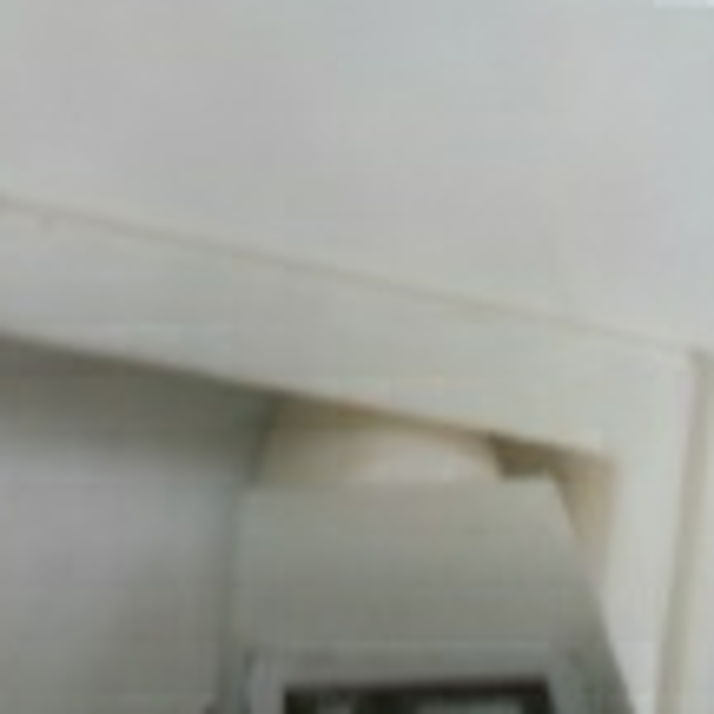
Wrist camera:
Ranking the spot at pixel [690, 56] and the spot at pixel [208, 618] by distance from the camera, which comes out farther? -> The spot at pixel [208, 618] is farther.
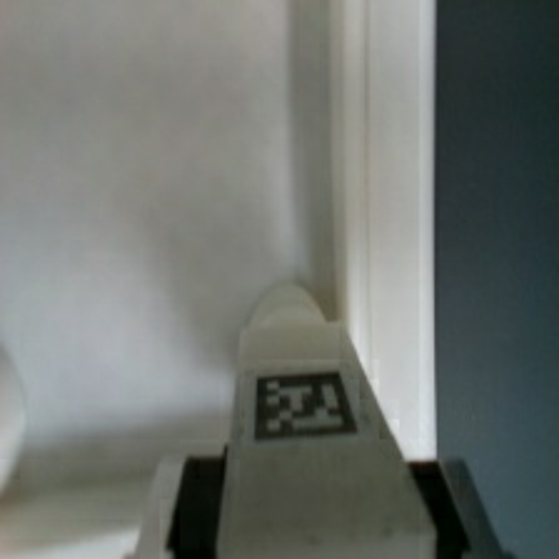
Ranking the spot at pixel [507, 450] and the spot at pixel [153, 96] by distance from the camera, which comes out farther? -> The spot at pixel [507, 450] is farther.
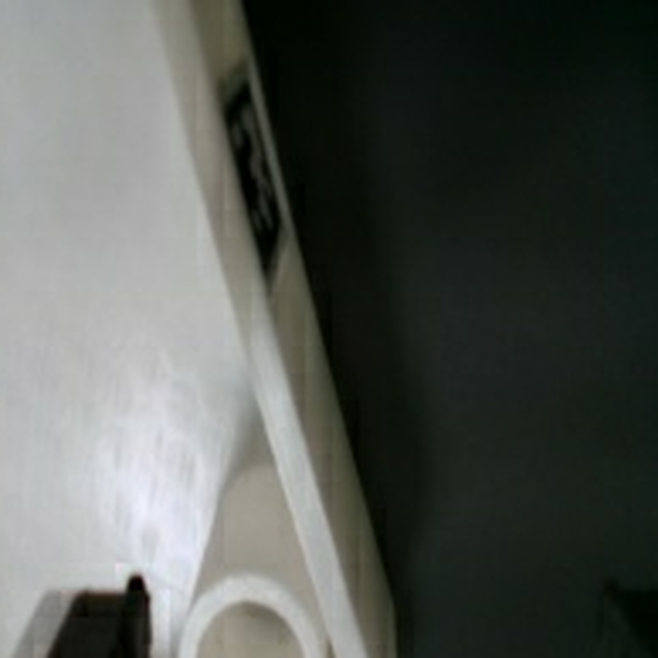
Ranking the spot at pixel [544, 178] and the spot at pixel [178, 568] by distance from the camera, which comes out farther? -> The spot at pixel [178, 568] is farther.
